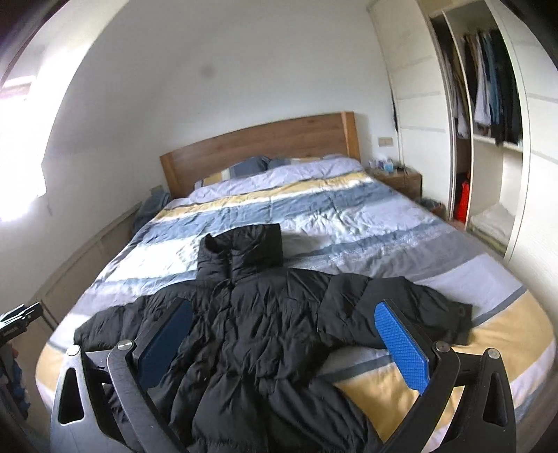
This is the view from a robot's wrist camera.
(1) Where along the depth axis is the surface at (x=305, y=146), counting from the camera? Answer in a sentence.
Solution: It's about 177 centimetres away.
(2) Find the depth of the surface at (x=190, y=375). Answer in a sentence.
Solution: It's about 32 centimetres away.
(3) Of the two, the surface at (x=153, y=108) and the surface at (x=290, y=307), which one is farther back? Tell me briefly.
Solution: The surface at (x=153, y=108), by depth.
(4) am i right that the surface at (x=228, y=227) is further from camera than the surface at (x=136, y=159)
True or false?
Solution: False.
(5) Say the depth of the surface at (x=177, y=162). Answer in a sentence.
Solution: Its depth is about 176 centimetres.
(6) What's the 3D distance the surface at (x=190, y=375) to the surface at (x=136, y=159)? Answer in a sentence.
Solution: They're about 223 centimetres apart.
